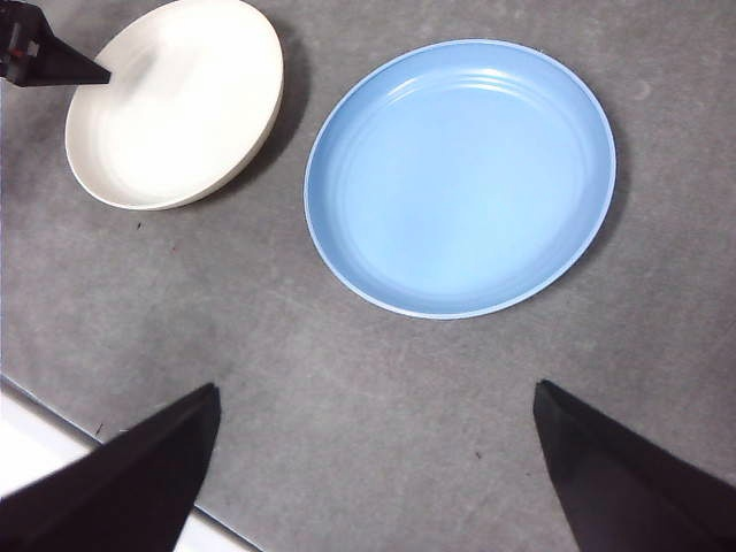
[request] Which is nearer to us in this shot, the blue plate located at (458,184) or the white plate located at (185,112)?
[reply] Pretty sure it's the blue plate.
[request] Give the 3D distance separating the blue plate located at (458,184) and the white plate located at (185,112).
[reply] 9.6in
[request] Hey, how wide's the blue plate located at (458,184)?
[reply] Maybe 7.8in.
